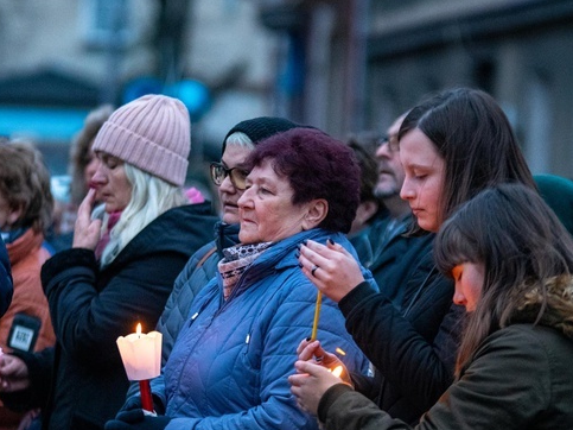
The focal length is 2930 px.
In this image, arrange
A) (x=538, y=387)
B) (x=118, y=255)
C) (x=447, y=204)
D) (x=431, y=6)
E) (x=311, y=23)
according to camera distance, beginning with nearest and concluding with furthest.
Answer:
1. (x=538, y=387)
2. (x=447, y=204)
3. (x=118, y=255)
4. (x=431, y=6)
5. (x=311, y=23)

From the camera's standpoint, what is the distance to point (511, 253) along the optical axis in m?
7.14

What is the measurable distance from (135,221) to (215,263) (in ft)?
3.13

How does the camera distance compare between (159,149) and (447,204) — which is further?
(159,149)

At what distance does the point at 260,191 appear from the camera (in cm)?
873

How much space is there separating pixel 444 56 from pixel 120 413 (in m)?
38.0

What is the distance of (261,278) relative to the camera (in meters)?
8.66

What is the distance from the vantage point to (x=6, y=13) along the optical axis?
250 ft

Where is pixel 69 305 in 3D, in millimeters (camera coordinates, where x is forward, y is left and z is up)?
(9979, 739, -309)

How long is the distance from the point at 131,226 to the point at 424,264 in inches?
75.7

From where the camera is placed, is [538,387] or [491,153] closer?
[538,387]

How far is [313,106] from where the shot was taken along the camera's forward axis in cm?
6625

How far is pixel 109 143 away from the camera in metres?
10.7

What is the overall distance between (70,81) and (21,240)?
3873cm

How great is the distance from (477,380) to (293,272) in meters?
1.78

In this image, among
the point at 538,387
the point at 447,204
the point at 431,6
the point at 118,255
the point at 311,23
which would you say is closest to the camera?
the point at 538,387

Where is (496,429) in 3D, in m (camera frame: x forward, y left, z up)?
(6.73, -0.48, -0.49)

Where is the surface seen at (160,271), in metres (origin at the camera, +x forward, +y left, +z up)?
(10.17, 0.44, -0.20)

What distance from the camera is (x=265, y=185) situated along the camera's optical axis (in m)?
8.72

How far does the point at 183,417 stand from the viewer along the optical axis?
848 cm

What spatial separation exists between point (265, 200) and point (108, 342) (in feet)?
4.27

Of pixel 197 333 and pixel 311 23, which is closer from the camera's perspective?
pixel 197 333

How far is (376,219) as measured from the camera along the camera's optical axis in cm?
1264
